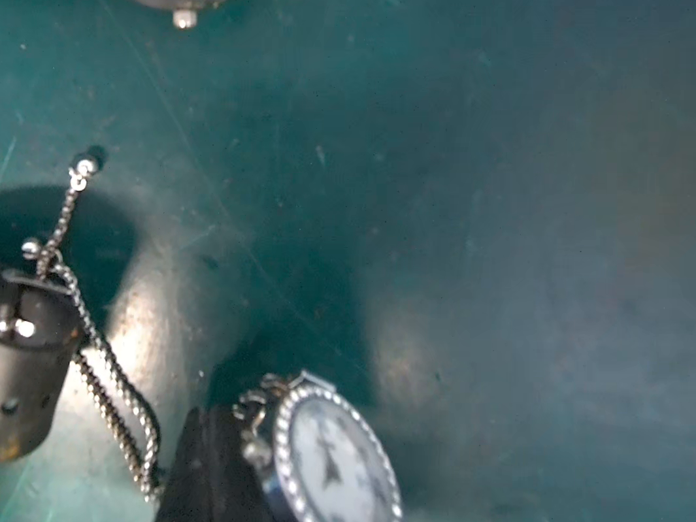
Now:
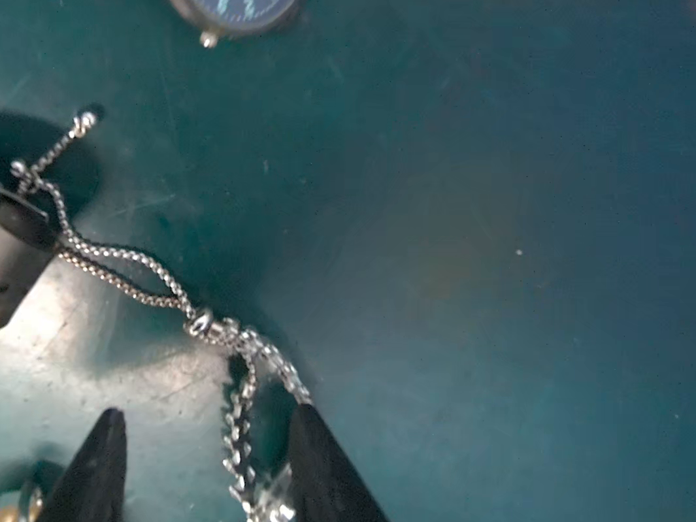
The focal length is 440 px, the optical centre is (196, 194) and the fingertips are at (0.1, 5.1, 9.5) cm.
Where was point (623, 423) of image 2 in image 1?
out of view
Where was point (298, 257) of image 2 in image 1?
[404, 257]
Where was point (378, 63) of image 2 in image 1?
out of view
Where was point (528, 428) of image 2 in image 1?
out of view
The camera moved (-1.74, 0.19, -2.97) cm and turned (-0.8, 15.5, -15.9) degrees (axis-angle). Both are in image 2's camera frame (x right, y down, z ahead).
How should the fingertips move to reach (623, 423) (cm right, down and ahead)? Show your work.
Same point in image 1: out of view, so can't triangulate
Depth by eye ≈ 14.9 cm
Right of the camera ≈ 14.5 cm
Down from the camera ≈ 7.3 cm
From the fingertips = (right, down, depth) − fingertips = (14.5, 7.3, 14.9) − (0.1, 5.1, 9.5) = (14.4, 2.2, 5.4) cm
Would the fingertips close on that exact spot? no
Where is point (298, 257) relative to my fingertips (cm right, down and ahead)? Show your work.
Same point in image 1: (404, 257)
Lens distortion: small
Corrected for the turn = (404, 257) rotated by (0.8, -15.5, 15.9) degrees = (251, 281)
Disparity in x = 251 − 298 = -47 px
Pixels from centre = 251 − 196 = 55 px
Depth = (focal length × move right − pixels from centre × move ahead) / disparity = (440 × (-1.74) − 55 × (-2.97)) / (-47) = (-765.6 − (-163.35)) / (-47) = -602.25 / (-47) = 12.8 cm
Right of the camera = (x − centre x) × depth / focal length = (298 − 196) × 12.8 / 440 = 3.0 cm
Down from the camera = (y − centre y) × depth / focal length = (257 − 194) × 12.8 / 440 = 1.8 cm
From the fingertips = (right, down, depth) − fingertips = (3.0, 1.8, 12.8) − (0.1, 5.1, 9.5) = (2.9, -3.3, 3.3) cm
Would the fingertips close on that exact spot? no
